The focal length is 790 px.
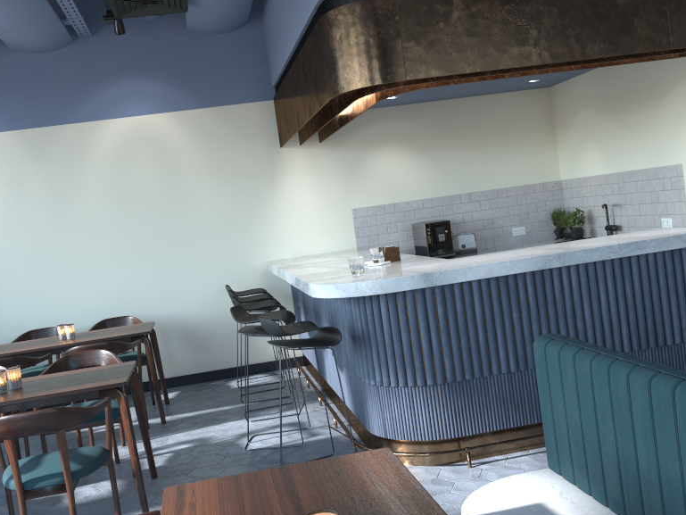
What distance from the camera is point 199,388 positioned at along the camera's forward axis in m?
7.53

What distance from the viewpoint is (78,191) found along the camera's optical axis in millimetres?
7529

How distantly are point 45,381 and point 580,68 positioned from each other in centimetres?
387

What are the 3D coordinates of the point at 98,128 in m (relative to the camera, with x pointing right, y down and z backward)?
(-2.36, -1.25, -7.54)

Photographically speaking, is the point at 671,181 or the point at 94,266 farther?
the point at 94,266

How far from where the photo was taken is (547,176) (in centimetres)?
838

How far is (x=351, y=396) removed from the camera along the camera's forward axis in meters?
5.30

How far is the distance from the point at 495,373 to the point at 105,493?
2.44 metres

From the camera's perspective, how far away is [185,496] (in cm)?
227

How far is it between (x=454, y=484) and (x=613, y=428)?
1893 mm

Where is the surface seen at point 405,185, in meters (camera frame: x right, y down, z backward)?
(0.64, -0.74, -8.11)

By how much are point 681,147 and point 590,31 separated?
2000 millimetres

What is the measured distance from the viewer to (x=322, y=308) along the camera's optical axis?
5.95m

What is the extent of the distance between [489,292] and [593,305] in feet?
2.07

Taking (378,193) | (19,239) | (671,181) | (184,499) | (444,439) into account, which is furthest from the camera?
(378,193)

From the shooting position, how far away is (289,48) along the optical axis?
20.6 feet

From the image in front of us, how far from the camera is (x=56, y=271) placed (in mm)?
7516

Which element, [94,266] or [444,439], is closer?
[444,439]

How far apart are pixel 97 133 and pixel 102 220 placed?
0.84m

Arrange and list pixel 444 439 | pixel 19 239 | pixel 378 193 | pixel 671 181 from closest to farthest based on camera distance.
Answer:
pixel 444 439 < pixel 671 181 < pixel 19 239 < pixel 378 193

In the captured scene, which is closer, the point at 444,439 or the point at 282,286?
the point at 444,439

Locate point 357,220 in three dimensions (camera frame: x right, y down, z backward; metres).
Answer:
(0.14, -0.38, -8.04)

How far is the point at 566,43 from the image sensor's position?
476cm
